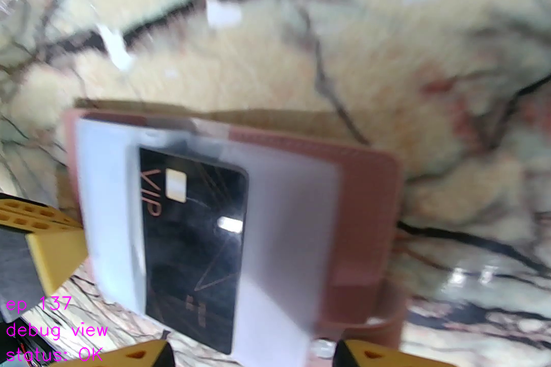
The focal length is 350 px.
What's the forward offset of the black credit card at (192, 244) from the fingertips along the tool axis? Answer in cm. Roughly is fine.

That'd be 4 cm.

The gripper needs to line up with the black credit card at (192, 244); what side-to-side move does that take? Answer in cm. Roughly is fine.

3 cm to the left, approximately.

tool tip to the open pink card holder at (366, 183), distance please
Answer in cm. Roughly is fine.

Around 5 cm to the open pink card holder at (366, 183).

